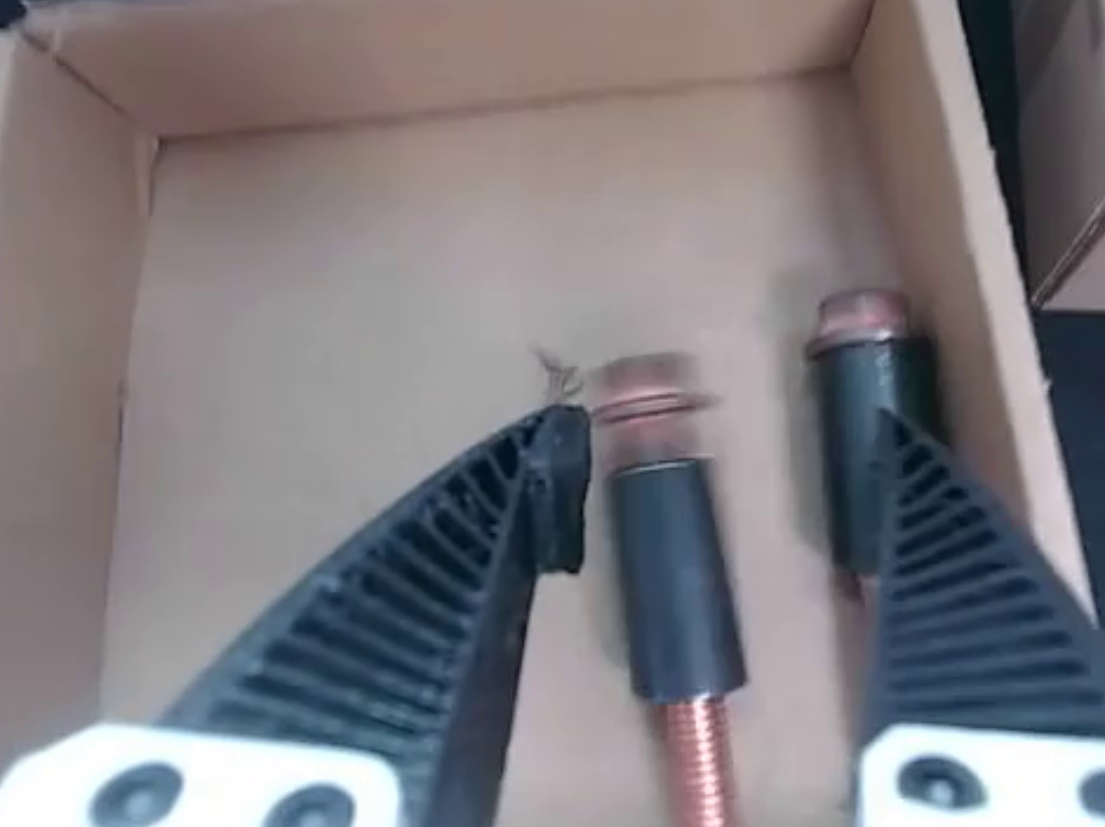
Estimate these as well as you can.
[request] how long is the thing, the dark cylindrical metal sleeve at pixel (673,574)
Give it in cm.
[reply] I'd guess 3.7 centimetres.
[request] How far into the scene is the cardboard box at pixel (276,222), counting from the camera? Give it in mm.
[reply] The cardboard box at pixel (276,222) sits about 207 millimetres away.
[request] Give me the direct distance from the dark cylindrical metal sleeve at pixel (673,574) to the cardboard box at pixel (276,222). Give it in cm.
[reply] I get 10.2 centimetres.
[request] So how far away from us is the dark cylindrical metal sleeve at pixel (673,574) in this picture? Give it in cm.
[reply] The dark cylindrical metal sleeve at pixel (673,574) sits about 17.1 centimetres away.
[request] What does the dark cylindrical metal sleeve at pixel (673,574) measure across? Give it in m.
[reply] Just about 0.017 metres.
